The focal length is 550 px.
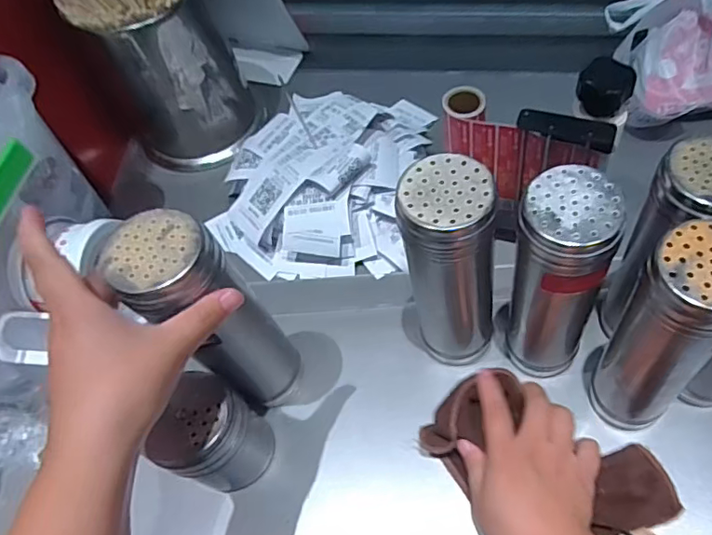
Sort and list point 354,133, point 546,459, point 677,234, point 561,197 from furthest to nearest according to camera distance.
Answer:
point 354,133
point 546,459
point 561,197
point 677,234

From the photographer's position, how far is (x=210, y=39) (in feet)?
1.972

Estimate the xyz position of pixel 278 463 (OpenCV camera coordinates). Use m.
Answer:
(-0.061, 0.163, 0.463)

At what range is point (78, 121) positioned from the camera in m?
0.667

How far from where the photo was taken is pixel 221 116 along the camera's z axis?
642mm

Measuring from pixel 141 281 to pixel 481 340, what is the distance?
0.265 metres

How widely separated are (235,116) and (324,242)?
0.219 metres

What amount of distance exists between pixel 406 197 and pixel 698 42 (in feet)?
1.450

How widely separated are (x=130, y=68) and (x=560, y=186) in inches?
17.81

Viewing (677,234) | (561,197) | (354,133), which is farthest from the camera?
(354,133)

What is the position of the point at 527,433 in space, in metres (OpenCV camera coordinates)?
(0.126, 0.123, 0.383)

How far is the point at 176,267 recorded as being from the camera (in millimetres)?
335

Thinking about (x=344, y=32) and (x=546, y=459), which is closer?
(x=546, y=459)

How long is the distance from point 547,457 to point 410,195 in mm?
208

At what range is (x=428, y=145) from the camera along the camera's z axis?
0.616 meters

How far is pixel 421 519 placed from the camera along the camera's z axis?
43.6 centimetres

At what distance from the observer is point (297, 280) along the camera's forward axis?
0.557m

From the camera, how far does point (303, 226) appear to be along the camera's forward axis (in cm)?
53.1

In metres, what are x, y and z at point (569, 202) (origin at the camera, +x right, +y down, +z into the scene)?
(0.125, -0.038, 0.307)

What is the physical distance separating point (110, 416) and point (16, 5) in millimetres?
446

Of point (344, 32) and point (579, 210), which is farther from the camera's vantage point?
point (344, 32)

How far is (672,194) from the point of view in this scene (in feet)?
1.014

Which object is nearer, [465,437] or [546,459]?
[546,459]
